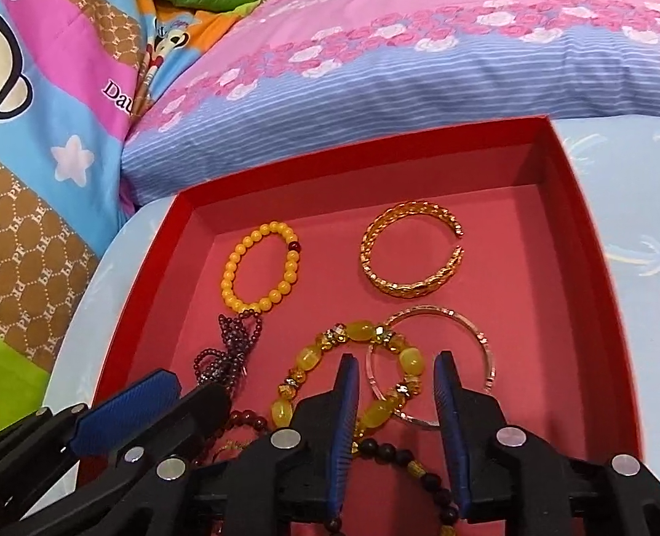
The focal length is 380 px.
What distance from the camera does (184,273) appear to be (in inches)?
9.78

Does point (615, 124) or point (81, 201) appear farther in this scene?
point (81, 201)

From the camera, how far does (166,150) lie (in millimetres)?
378

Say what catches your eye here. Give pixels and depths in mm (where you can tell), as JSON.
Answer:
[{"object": "red tray", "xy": [596, 253], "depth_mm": 110}, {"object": "thin bangle", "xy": [479, 337]}]

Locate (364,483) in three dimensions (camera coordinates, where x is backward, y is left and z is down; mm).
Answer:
(-141, -11, 90)

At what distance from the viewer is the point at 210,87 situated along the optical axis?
0.405 metres

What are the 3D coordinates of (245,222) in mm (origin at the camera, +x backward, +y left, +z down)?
(-263, 60, -31)

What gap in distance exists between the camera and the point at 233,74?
39.8 cm

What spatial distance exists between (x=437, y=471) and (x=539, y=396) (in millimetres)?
52

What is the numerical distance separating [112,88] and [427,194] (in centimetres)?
45.5

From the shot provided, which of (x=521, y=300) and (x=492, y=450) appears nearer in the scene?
(x=492, y=450)

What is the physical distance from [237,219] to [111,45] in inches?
17.02

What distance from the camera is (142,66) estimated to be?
0.478 metres

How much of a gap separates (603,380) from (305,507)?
0.108 meters

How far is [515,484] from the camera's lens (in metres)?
0.059

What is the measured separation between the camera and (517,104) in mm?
244

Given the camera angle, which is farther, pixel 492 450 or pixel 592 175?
pixel 592 175

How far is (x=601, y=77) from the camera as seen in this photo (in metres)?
0.204
